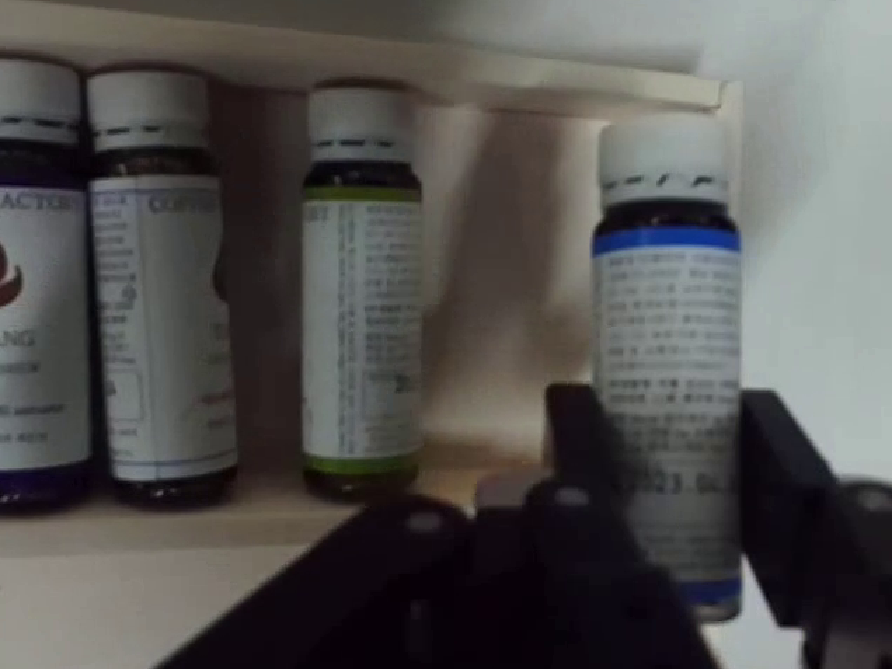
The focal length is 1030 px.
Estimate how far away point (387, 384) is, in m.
0.195
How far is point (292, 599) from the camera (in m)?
0.105
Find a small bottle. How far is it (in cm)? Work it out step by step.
Location: (361, 188)
Edge pixels: (303, 293), (420, 293)
Apparent size = 420 - 303 = 117 px
Physical size: about 2.2 cm
Distance = focal length * physical size / apparent size = 1030 * 2.2 / 117 = 19.4 cm
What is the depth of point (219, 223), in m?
0.193
